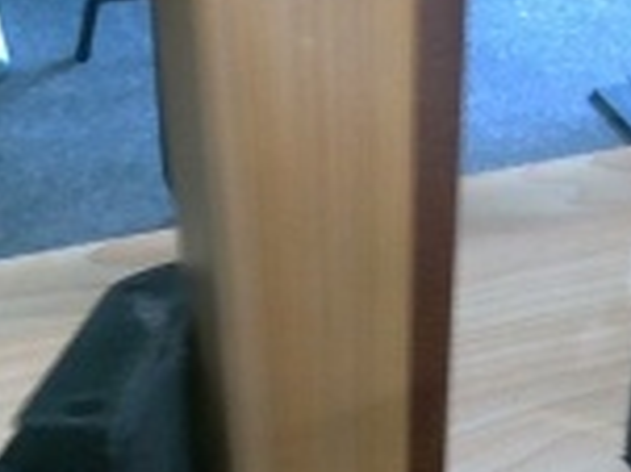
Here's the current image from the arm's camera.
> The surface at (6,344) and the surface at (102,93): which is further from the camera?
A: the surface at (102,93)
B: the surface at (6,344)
A
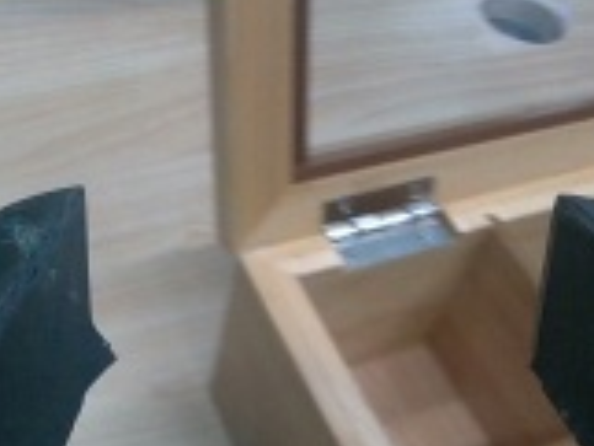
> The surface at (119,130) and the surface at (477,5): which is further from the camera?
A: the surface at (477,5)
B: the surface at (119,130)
B
